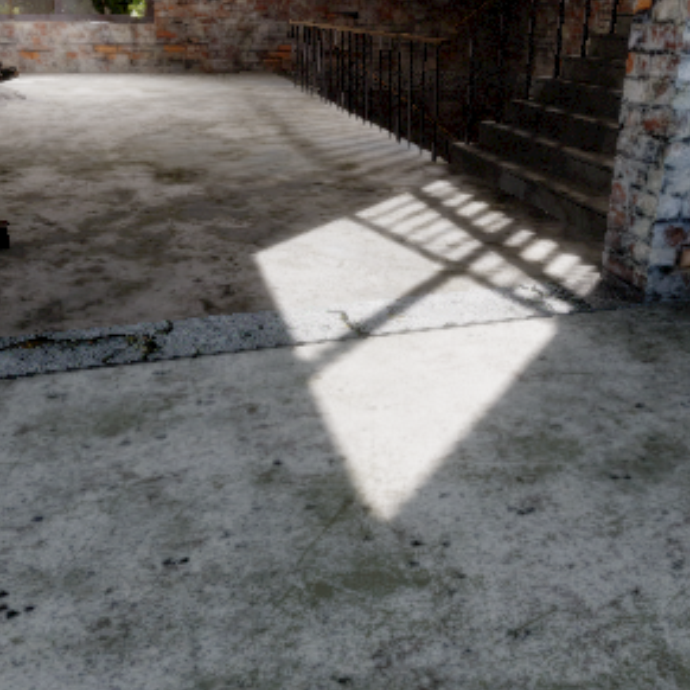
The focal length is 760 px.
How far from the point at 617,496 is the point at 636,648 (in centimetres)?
45

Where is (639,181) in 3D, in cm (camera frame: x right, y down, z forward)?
(109, -61, 270)

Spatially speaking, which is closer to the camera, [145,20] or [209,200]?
[209,200]

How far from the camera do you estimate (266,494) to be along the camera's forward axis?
1.75 meters

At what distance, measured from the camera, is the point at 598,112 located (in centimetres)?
441

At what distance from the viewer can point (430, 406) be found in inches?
82.9

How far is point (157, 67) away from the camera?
11506mm

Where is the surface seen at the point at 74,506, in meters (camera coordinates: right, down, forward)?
(-0.59, 0.35, 1.73)

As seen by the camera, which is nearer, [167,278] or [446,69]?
[167,278]

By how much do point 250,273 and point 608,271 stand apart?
1444 millimetres

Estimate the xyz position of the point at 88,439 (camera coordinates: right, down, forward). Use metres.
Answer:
(-0.64, 0.23, 1.98)

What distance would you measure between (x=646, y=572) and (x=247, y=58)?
38.0 ft

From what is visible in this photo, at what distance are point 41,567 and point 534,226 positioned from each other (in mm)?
2869

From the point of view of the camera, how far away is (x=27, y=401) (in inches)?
85.5

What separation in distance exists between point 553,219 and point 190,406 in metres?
2.44

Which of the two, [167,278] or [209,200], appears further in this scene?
[209,200]

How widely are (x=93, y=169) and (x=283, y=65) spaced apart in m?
7.71

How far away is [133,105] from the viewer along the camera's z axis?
7.97m

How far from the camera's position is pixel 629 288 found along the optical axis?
284 cm

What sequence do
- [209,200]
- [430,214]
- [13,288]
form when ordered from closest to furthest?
[13,288], [430,214], [209,200]

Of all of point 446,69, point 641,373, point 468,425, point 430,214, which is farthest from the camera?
point 446,69

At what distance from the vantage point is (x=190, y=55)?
11546mm

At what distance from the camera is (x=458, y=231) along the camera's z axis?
12.0ft
